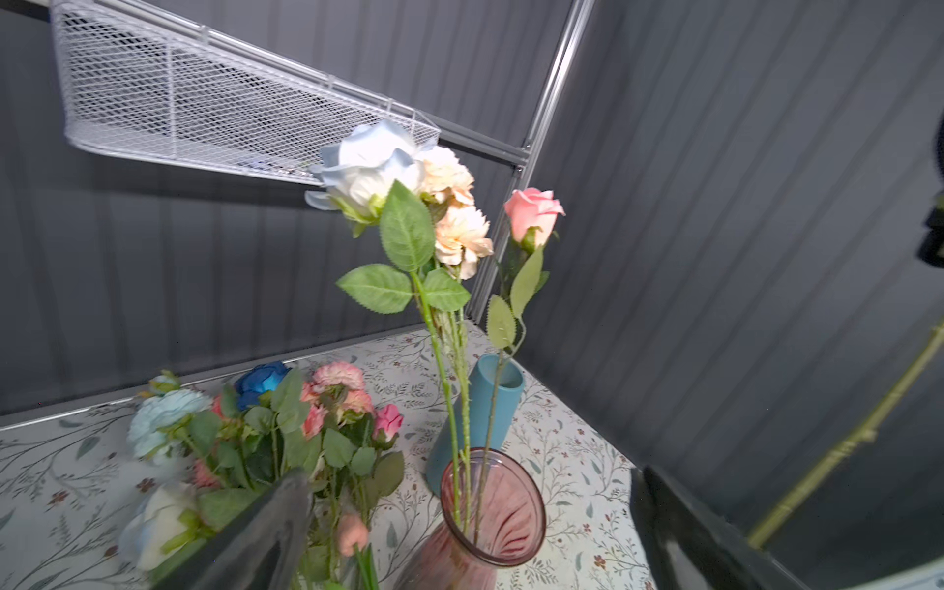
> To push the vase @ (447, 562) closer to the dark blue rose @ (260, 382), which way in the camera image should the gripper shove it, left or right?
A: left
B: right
A: left
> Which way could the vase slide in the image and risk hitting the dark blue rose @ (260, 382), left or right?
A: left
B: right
A: left
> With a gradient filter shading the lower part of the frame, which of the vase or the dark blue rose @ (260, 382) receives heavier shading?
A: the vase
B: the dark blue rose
A: the vase
